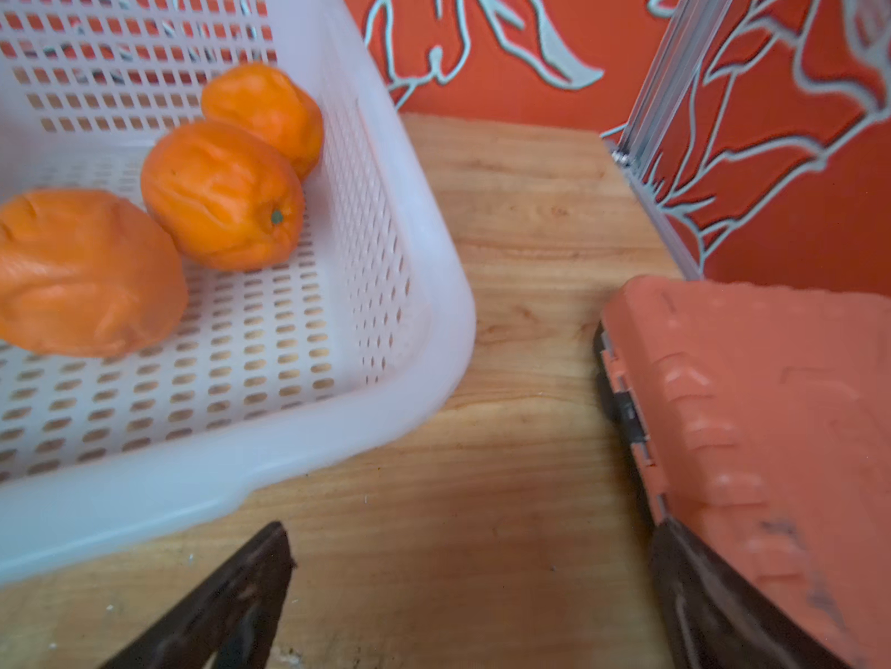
To center the white basket @ (74, 77) on the gripper's axis, what sideways and vertical motion is required? Reply in plain English.
=> Translate 286 millimeters to the left and 117 millimeters up.
I'd like the distance from the camera to the white basket @ (74, 77). Reply in plain English.
=> Roughly 264 millimeters from the viewpoint.
